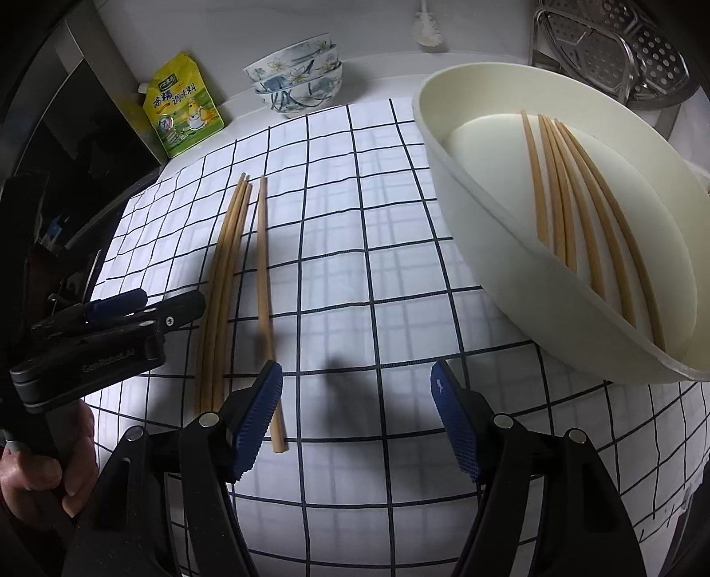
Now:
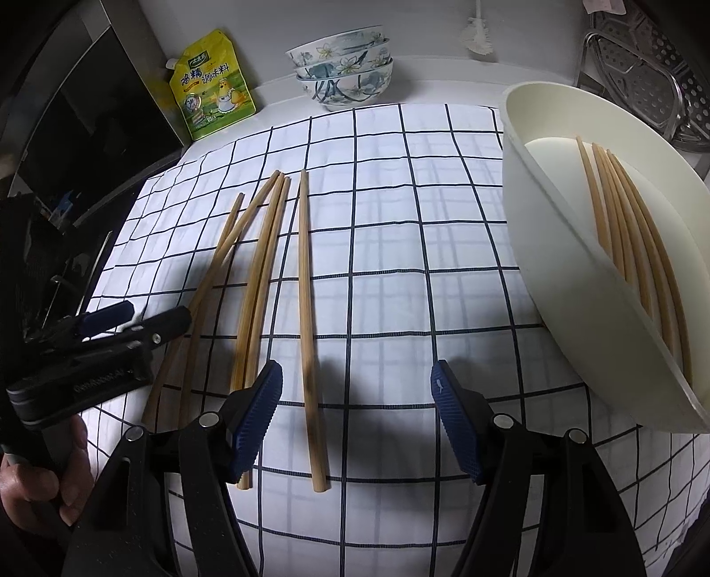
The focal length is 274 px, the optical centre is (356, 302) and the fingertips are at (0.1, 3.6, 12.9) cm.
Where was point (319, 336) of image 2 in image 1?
[274, 315]
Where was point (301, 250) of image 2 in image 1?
[259, 246]
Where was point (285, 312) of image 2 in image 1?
[246, 298]
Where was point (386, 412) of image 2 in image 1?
[333, 376]
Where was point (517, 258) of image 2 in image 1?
[450, 231]
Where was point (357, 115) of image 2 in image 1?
[310, 120]
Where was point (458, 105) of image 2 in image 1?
[402, 98]
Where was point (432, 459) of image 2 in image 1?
[377, 417]
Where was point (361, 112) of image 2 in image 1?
[314, 116]
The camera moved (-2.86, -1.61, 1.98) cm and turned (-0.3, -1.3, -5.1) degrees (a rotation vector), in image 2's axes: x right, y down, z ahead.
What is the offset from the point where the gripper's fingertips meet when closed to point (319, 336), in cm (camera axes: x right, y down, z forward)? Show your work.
Same point in image 1: (274, 315)
Lens distortion: too large to triangulate
Depth ≈ 15.2 cm
Right of the camera = (x − centre x) × depth / focal length = (319 − 356) × 15.2 / 274 = -2.1 cm
Down from the camera = (y − centre y) × depth / focal length = (336 − 302) × 15.2 / 274 = 1.9 cm
Offset = (right, down, depth) − fingertips = (-2.1, 1.9, 15.2) − (0.1, 3.6, 12.9) = (-2.2, -1.7, 2.3) cm
Would closing now pinch that exact spot? no
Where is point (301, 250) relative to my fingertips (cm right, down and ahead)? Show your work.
Same point in image 1: (259, 246)
Lens distortion: too large to triangulate
Depth ≈ 17.9 cm
Right of the camera = (x − centre x) × depth / focal length = (301 − 356) × 17.9 / 274 = -3.6 cm
Down from the camera = (y − centre y) × depth / focal length = (250 − 302) × 17.9 / 274 = -3.4 cm
Offset = (right, down, depth) − fingertips = (-3.6, -3.4, 17.9) − (0.1, 3.6, 12.9) = (-3.7, -7.0, 5.0) cm
Would closing now pinch that exact spot? no
